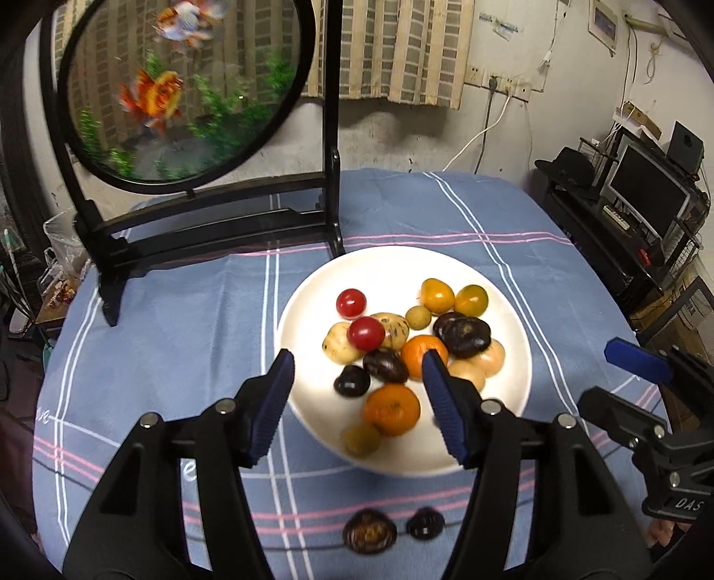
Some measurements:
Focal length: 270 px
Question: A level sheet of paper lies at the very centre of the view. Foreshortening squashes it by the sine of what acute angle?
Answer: About 52 deg.

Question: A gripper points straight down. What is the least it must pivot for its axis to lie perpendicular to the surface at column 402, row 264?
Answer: About 30 deg.

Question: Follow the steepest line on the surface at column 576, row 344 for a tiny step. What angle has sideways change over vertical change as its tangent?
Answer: About 90 deg.

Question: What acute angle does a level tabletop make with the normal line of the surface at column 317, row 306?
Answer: About 55 deg.

